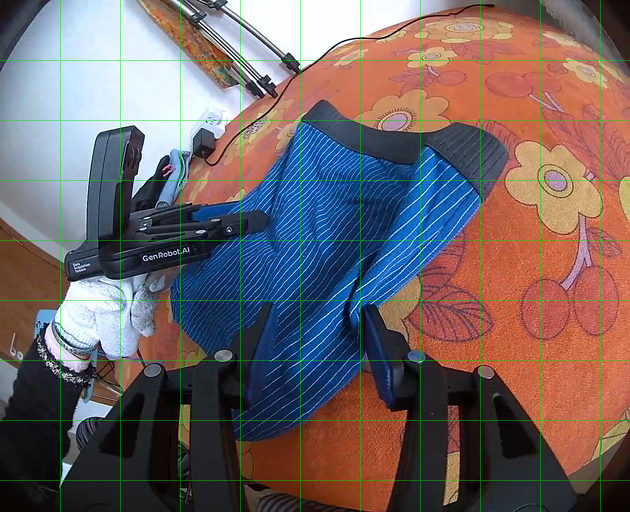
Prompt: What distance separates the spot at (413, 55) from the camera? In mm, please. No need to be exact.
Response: about 222mm

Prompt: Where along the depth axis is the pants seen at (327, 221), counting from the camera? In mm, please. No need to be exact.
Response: about 159mm

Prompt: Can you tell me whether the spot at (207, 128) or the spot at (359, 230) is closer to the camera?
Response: the spot at (359, 230)

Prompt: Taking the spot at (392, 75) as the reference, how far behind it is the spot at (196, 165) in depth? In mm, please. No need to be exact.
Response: about 306mm

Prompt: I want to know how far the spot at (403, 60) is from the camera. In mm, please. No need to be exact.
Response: about 226mm

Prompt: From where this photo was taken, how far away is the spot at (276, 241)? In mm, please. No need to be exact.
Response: about 177mm

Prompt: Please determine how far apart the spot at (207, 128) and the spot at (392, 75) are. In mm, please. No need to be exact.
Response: about 439mm

